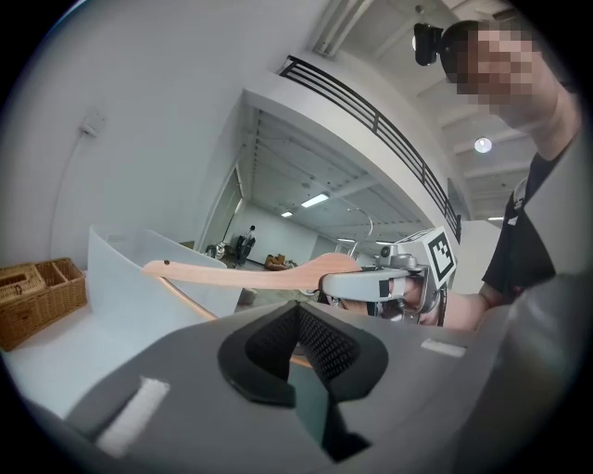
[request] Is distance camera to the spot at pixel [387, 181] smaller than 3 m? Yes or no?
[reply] Yes.
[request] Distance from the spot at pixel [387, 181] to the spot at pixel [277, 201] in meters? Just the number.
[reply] 3.93
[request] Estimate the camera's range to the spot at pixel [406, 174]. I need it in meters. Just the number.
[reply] 1.79
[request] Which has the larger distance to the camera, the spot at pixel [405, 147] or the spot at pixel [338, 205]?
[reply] spot at pixel [338, 205]
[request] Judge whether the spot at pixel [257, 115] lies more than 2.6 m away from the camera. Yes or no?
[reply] No.
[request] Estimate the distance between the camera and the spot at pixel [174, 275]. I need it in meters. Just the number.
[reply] 0.14
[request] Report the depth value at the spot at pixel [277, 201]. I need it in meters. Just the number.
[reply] 5.07
